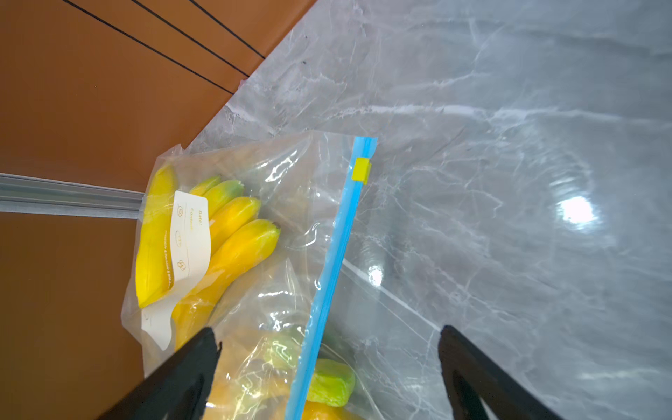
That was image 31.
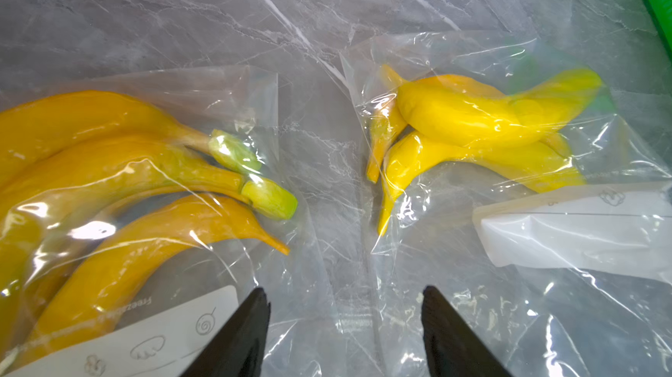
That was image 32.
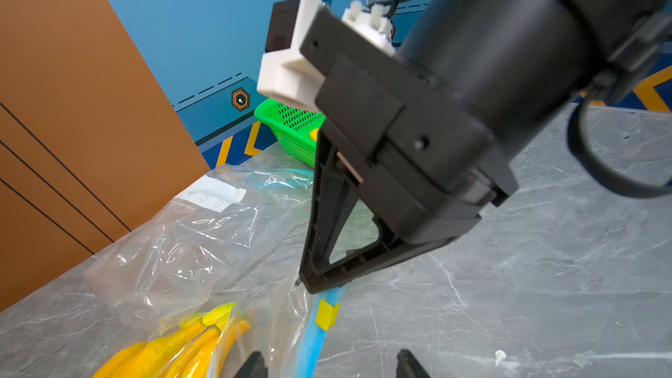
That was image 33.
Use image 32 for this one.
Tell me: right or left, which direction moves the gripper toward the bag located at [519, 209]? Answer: right
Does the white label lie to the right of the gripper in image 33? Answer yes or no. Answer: no
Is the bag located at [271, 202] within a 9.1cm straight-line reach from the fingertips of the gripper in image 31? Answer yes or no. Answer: no
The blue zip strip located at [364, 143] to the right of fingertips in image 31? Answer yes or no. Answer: yes
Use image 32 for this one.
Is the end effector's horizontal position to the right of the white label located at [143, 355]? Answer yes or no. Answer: yes
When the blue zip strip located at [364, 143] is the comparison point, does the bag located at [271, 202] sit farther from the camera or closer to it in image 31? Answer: farther
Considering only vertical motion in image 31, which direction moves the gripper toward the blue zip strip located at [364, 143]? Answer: up
